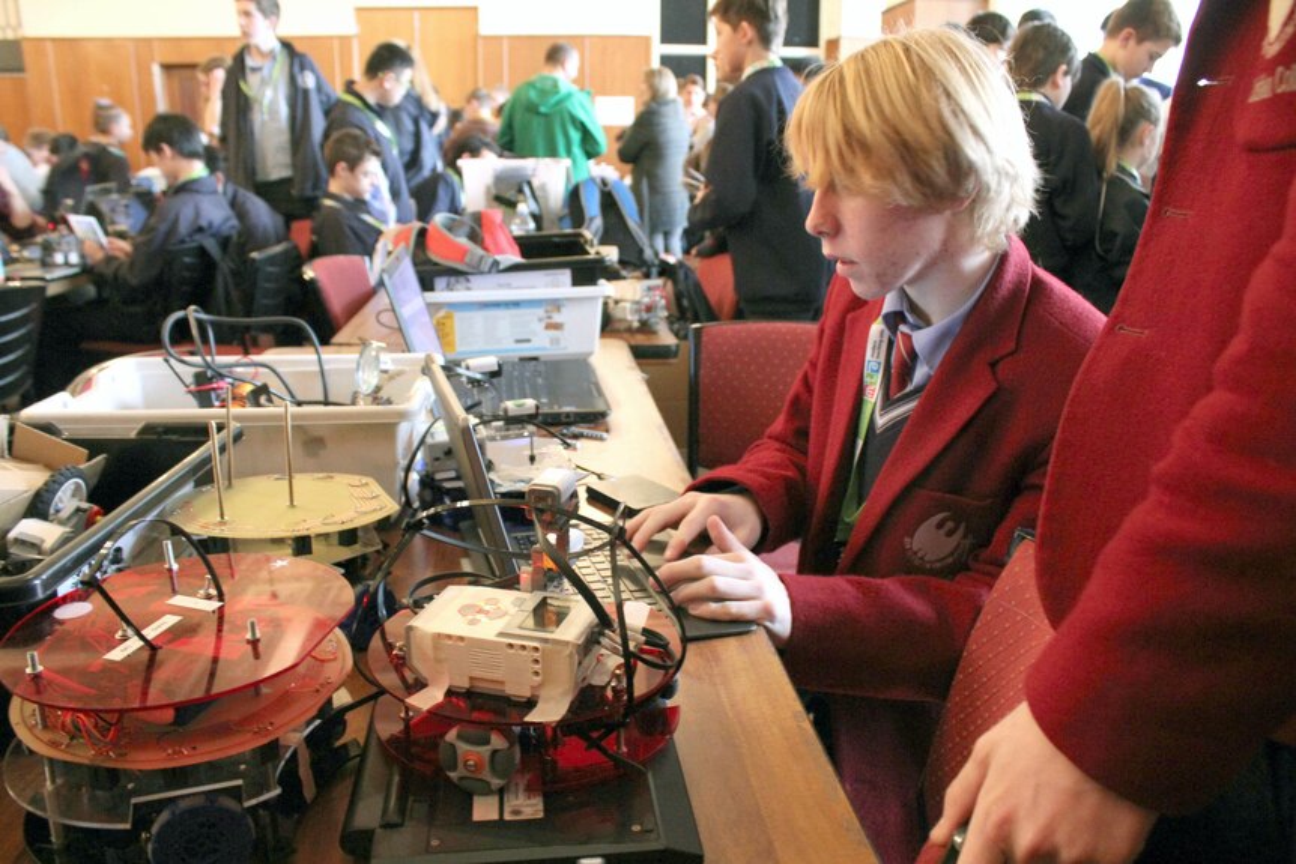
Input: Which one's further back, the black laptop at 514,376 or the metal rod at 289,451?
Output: The black laptop.
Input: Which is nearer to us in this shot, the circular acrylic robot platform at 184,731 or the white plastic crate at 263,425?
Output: The circular acrylic robot platform.
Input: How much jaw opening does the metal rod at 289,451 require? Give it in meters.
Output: Around 0.006 meters.
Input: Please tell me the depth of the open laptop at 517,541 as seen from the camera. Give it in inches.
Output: Around 47.6 inches.
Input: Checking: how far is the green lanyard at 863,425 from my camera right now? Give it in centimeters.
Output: Around 132.4 centimeters.
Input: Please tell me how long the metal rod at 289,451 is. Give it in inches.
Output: Around 3.4 inches.
